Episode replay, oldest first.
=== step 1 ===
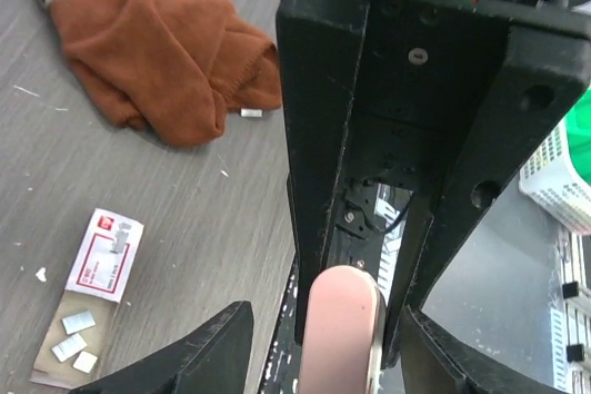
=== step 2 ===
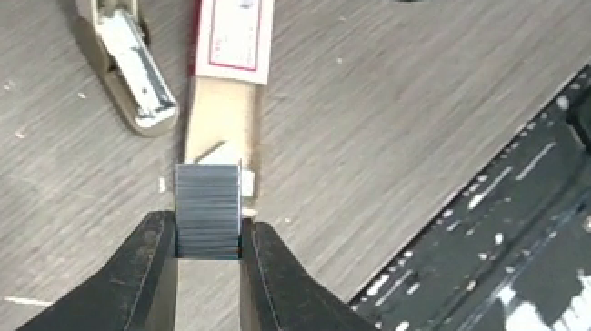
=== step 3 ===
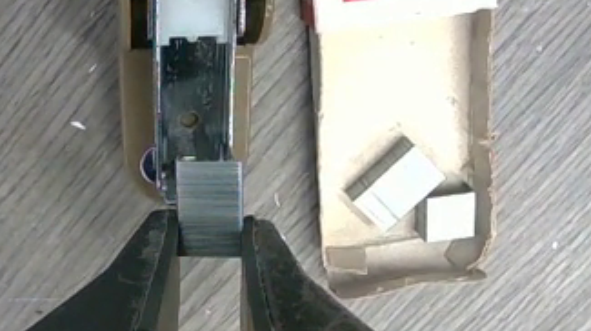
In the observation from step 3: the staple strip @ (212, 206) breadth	0.012 metres
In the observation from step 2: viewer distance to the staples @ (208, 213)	0.138 metres
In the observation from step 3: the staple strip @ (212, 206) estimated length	0.018 metres
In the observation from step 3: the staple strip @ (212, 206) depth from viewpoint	0.134 metres
